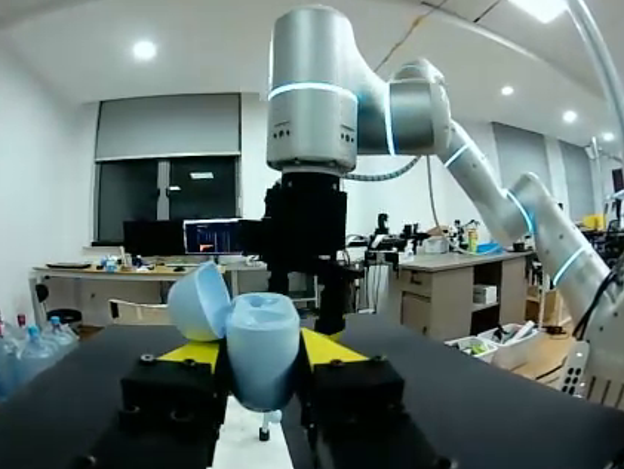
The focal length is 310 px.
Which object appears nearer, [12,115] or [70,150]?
[12,115]

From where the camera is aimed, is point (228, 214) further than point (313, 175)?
Yes

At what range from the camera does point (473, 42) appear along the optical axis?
77.86 inches

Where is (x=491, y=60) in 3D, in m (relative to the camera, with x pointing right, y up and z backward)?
(1.739, 1.528, -2.207)

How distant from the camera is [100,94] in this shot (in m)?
2.37

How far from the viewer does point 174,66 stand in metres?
2.21

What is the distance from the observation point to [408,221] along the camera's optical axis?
3.34m

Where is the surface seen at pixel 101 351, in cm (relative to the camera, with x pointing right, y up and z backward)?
(-37.4, -22.5, -44.8)

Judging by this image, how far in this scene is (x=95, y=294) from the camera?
8.114 feet

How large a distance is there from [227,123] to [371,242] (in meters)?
1.90

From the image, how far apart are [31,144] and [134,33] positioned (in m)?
1.32

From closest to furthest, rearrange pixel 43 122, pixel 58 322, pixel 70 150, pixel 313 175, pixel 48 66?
pixel 313 175, pixel 58 322, pixel 48 66, pixel 43 122, pixel 70 150

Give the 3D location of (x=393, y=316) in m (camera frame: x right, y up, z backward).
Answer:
(0.614, -0.606, -2.208)

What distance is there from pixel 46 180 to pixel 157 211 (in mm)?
1197

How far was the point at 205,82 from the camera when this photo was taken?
2.60m

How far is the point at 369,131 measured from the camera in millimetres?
357

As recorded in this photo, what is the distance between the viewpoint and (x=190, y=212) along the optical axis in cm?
294.1

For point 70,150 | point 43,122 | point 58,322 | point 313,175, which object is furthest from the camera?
point 70,150

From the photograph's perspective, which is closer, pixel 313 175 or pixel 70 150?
pixel 313 175

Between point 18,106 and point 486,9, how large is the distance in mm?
3745

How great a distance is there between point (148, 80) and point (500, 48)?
323.7cm

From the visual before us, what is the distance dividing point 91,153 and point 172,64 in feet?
4.41

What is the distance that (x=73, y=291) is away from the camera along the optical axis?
2399 millimetres
